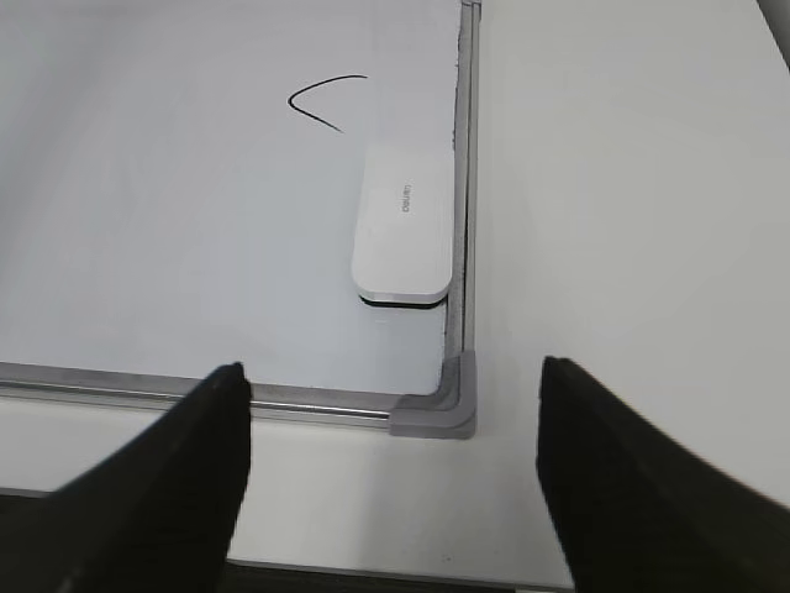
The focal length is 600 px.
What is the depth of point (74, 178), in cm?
45.6
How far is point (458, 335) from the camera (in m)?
0.364
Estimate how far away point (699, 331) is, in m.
0.378
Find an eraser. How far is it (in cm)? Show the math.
Location: (404, 222)
Endpoints: (357, 222), (452, 224)
Span in pixels = √((452 - 357)² + (224 - 222)²) = 95 px
Physical span ≈ 6.1 cm
Distance = focal length · physical span / span in pixels = 600 · 6.1 / 95 = 38.5 cm
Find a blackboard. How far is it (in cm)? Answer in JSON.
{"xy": [459, 185], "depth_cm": 43.7}
